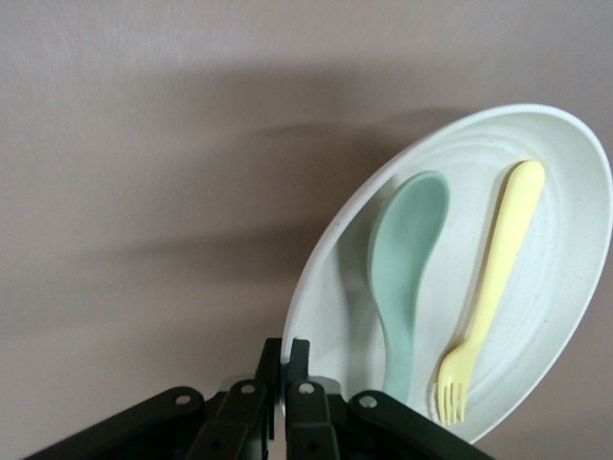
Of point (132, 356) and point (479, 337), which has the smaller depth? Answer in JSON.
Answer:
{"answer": "point (479, 337)"}
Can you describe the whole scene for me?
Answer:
A black gripper is at the edge of a white oval-looking plate. A pale green spoon and a yellow fork lie side by side on the plate. The background is a plain beige-grey surface with soft shadows across it.
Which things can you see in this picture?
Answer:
I can see a plate, a spoon, a fork and a black gripper.
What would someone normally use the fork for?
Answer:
A fork is normally used to pick up food and bring it to the mouth.
